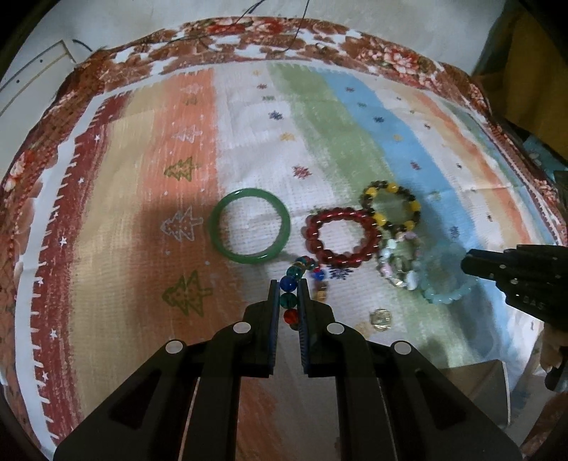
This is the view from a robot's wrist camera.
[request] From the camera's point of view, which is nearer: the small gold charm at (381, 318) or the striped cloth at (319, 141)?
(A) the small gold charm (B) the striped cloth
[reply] (A)
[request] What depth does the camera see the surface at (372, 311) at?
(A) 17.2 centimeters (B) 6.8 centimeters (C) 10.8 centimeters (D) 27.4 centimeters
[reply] (A)
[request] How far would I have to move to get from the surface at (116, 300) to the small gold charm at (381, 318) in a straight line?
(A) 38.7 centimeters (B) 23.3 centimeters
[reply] (B)
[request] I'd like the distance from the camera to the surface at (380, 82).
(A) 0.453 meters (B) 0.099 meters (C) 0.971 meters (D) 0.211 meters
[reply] (A)
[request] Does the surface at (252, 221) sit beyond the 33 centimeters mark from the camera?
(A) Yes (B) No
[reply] (B)
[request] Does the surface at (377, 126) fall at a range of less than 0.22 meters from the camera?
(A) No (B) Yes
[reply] (A)
